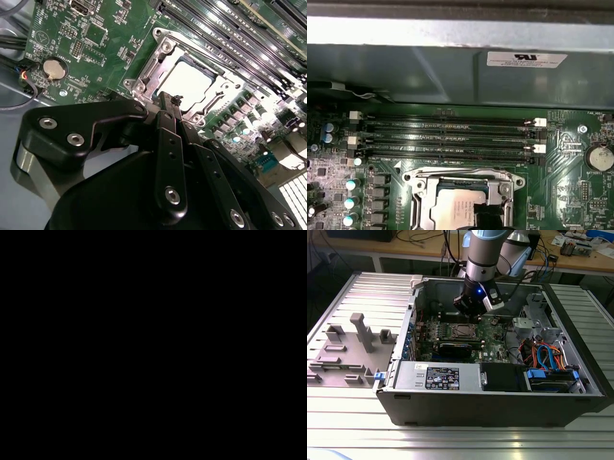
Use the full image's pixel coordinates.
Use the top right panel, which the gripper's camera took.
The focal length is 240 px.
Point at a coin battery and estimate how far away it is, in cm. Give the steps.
Location: (599, 158)
Edge pixels: (588, 149), (611, 167)
Size in the image = √((611 - 588)² + (167 - 149)²) = 29 px
Real size ≈ 2.3 cm
Distance = focal length × real size / size in the image = 240 × 2.3 / 29 = 19.0 cm
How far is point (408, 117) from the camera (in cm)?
20.4
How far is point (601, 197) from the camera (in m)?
0.197
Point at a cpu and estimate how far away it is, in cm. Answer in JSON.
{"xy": [452, 206], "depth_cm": 19.1}
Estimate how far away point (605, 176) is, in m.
0.199
